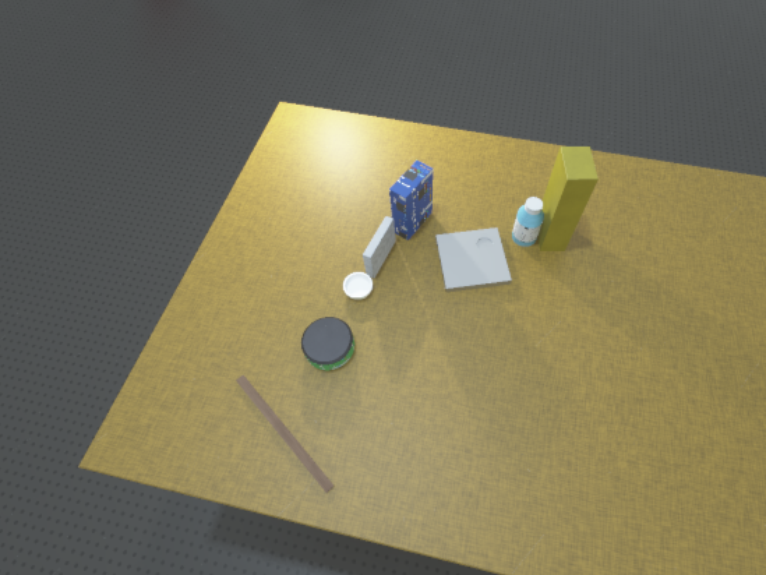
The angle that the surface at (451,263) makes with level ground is 0 deg.
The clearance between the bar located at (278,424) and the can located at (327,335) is 9.0 centimetres.
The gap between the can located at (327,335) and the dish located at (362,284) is 5.1 centimetres.
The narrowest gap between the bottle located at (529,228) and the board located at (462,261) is 2.7 centimetres.
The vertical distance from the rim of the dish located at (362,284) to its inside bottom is 1.3 centimetres.
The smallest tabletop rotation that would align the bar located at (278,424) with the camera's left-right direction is 48 deg.
